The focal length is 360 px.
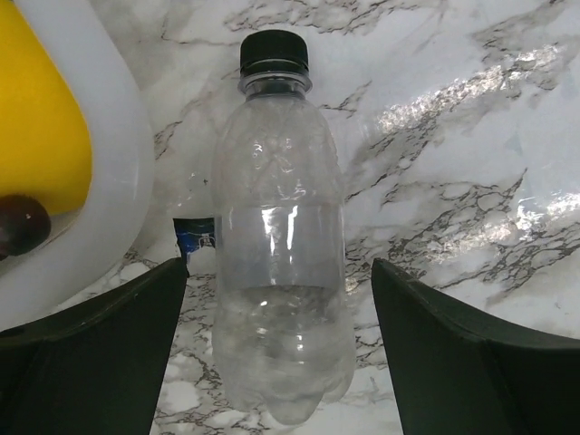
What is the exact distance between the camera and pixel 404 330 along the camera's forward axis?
0.11m

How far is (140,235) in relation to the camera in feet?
0.63

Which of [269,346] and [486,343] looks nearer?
[486,343]

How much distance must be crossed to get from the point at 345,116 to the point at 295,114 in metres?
0.04

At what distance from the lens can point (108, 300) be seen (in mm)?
97

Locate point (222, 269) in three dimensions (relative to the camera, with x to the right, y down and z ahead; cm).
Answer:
(-2.9, 2.0, 14.7)

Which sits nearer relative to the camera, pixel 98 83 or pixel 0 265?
pixel 98 83

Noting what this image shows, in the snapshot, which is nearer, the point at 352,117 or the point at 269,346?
the point at 269,346

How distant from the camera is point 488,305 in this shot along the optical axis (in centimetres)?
19.2

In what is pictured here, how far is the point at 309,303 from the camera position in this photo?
140 millimetres

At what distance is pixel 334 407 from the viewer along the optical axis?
210mm

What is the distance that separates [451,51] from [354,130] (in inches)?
2.27

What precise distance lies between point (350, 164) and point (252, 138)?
0.06 m

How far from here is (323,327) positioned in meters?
0.14

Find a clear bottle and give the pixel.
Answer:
[279,263]

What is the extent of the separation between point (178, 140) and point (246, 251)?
3.04 inches

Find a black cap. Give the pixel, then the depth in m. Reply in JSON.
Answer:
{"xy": [274, 53], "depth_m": 0.143}

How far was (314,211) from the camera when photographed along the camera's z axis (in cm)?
14.6

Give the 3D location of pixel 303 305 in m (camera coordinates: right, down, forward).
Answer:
(0.004, 0.033, 0.138)
